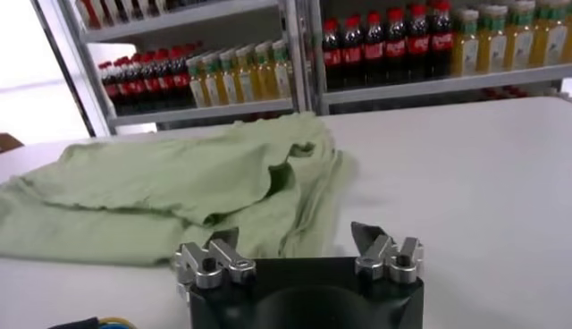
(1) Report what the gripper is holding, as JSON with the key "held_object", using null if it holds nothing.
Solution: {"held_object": null}
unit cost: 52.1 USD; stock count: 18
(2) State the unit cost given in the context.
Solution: 52.1 USD
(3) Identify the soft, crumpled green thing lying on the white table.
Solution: It is a piece of green fabric, possibly a garment.
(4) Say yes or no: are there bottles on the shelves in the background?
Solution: Yes, there are.
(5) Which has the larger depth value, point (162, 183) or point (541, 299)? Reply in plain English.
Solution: Point (162, 183), I'd say.
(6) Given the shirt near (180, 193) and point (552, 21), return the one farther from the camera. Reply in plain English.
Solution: Point (552, 21) sits farther back.
